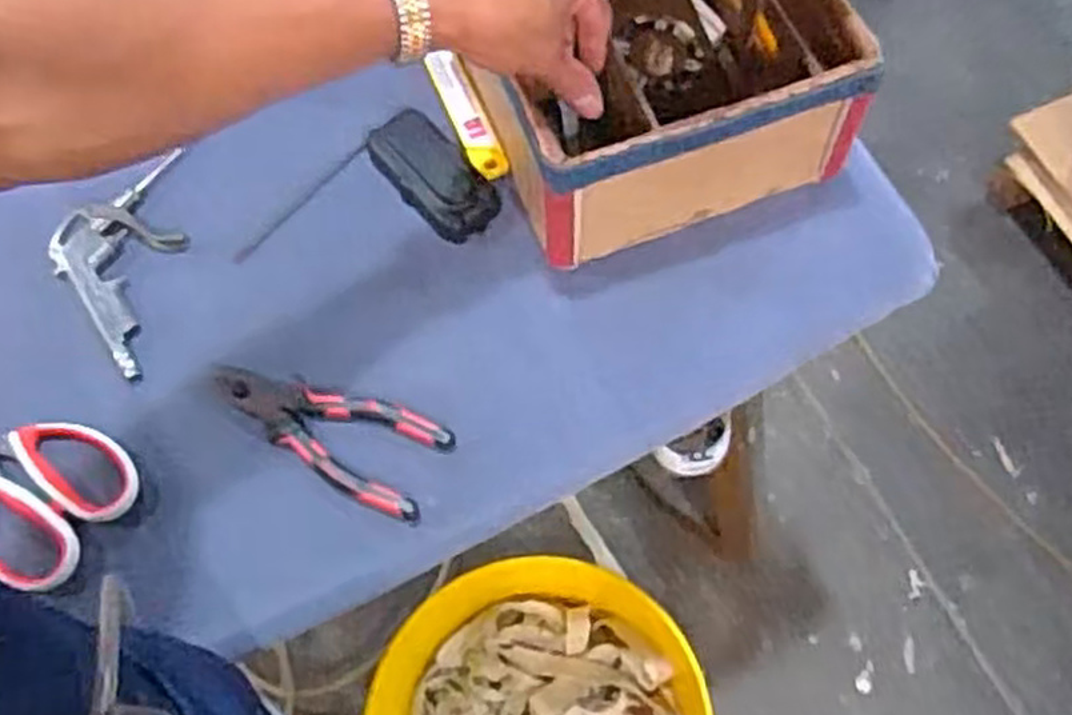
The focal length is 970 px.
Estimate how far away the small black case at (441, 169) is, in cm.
69.3
